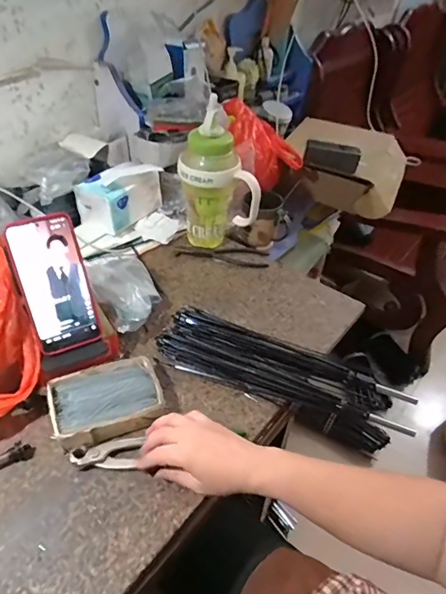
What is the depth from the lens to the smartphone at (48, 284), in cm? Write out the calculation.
Opposite edges: (34, 217), (71, 349)
True size across the line of sight: about 16.7 cm
Size in pixels = sqrt((71 - 34)^2 + (349 - 217)^2) = 137 px
Focal length: about 420 px
Distance = focal length * true size / size in pixels = 420 * 16.7 / 137 = 51.2 cm
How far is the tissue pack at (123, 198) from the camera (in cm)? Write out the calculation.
Opposite edges: (78, 213), (163, 170)
True size across the line of sight: about 18.1 cm
Size in pixels = sqrt((163 - 78)^2 + (213 - 170)^2) = 95 px
Distance = focal length * true size / size in pixels = 420 * 18.1 / 95 = 80.0 cm
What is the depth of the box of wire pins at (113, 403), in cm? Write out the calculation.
Opposite edges: (50, 419), (161, 386)
True size across the line of sight: about 14.3 cm
Size in pixels = sqrt((161 - 50)^2 + (419 - 386)^2) = 116 px
Distance = focal length * true size / size in pixels = 420 * 14.3 / 116 = 51.8 cm
